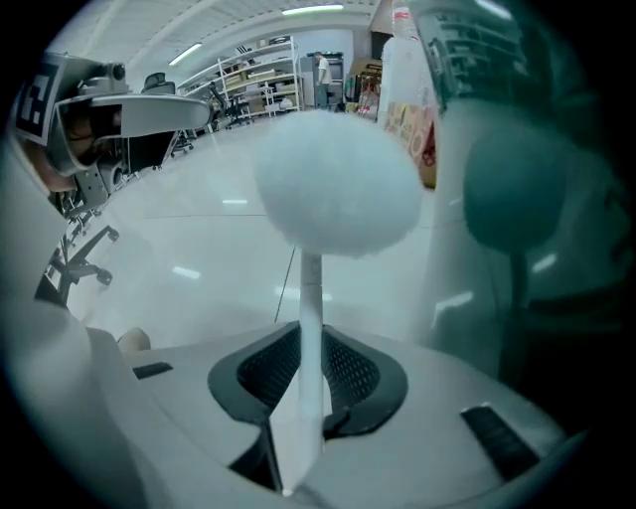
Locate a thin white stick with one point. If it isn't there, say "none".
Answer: (310, 299)
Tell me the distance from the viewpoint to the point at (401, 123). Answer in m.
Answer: 0.534
